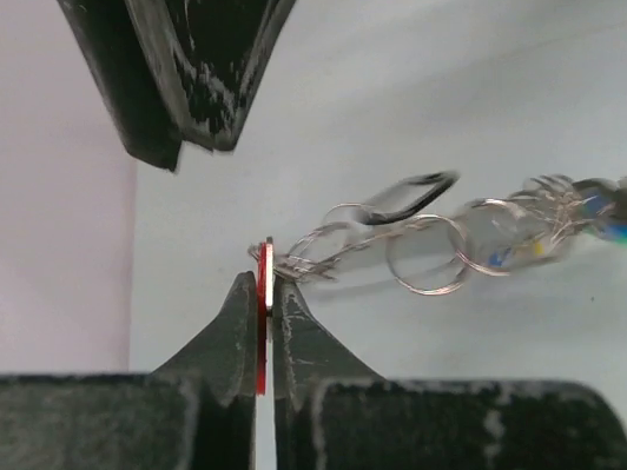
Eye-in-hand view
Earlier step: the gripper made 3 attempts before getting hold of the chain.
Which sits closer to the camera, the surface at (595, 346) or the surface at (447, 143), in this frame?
surface at (595, 346)
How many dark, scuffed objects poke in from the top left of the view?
There is one, with a split or ridged tip.
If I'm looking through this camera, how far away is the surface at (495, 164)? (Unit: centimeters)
37.9
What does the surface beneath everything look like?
A plain, pale whitish surface
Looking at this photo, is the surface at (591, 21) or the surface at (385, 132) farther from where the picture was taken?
surface at (385, 132)
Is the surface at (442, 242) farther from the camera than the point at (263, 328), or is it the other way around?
surface at (442, 242)
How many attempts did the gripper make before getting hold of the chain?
3 attempts
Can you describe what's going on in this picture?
Dark gripper jaws reach in from the bottom of the view, with a thin red and pale piece between their tips. A silvery string of wire rings and links trails off to the right towards a blurry end with spots of blue and yellow. Another dark, scuffed object pokes in from the top left, above a pale surface.
